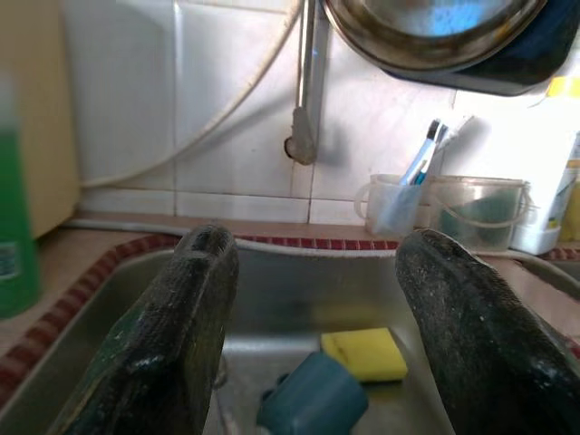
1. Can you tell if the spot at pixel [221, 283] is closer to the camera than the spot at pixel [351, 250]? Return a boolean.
true
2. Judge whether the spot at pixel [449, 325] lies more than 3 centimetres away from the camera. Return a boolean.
true
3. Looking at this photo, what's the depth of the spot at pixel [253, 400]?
41.2 centimetres
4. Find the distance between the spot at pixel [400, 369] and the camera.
44.9 centimetres
